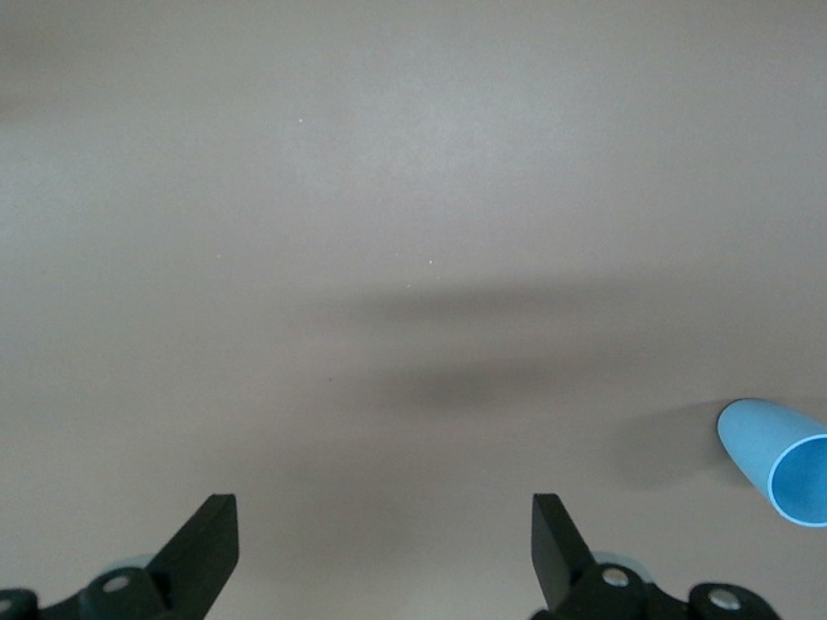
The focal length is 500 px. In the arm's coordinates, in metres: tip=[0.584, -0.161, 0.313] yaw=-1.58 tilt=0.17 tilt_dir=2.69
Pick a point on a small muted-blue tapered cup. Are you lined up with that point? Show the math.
Small muted-blue tapered cup: pixel (773, 442)
Spot straight below the gripper: (430, 299)
Offset right in the picture ≈ 0.279 m
Offset up in the picture ≈ -0.103 m
Picture right, in the arm's axes = (cos(yaw), sin(yaw)) = (cos(-1.58), sin(-1.58)) = (-0.009, -1.000)
Picture up, in the arm's axes = (-sin(yaw), cos(yaw)) = (1.000, -0.009)
Move = offset right × picture right + offset up × picture up = 0.279 × (-0.009, -1.000) + (-0.103) × (1.000, -0.009) = (-0.106, -0.278) m
New position = tip + move = (0.584, -0.161) + (-0.106, -0.278) = (0.478, -0.439) m
Distance to move = √((-0.106)² + (-0.278)²) = 0.298 m
Lined up (within 0.02 m)? 0.298 ≥ 0.02, so no
